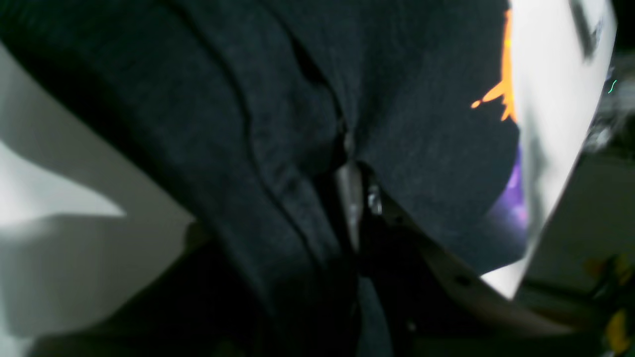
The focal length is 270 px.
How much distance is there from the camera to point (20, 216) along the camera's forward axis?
0.071 meters

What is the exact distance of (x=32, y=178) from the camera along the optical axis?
72mm

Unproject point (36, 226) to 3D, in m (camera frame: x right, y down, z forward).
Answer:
(-0.080, 0.013, 0.074)

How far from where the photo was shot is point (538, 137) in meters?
0.311

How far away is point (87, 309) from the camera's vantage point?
3.22 inches

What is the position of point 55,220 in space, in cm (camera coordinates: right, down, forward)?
(-7.6, 1.1, 7.6)

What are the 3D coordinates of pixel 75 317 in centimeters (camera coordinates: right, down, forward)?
(-7.5, 4.1, 8.0)

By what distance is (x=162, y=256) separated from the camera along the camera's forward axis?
9.2 centimetres

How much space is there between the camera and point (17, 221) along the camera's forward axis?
0.233ft

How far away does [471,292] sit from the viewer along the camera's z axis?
2.21 inches

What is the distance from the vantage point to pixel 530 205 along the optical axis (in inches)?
12.70

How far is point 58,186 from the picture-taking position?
0.247 ft
